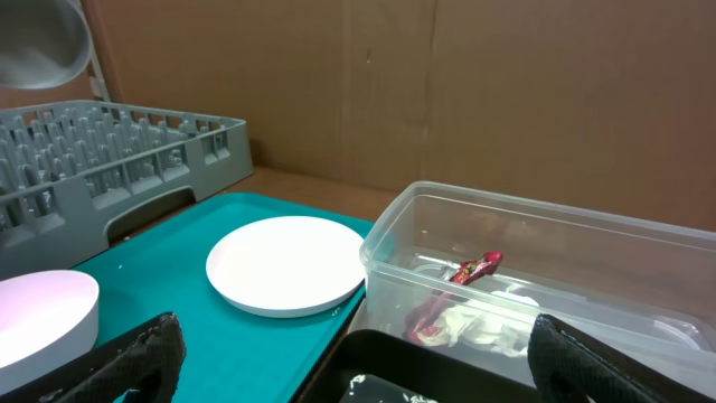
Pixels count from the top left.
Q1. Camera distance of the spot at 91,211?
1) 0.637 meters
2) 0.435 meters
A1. 2

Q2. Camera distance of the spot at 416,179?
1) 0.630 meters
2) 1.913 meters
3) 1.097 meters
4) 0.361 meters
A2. 1

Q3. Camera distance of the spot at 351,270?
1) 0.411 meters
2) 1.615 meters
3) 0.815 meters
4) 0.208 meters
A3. 1

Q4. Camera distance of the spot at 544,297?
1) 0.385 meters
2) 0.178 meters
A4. 1

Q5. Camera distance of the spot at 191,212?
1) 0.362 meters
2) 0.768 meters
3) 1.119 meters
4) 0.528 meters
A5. 4

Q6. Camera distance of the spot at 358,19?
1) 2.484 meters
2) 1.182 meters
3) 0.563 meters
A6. 3

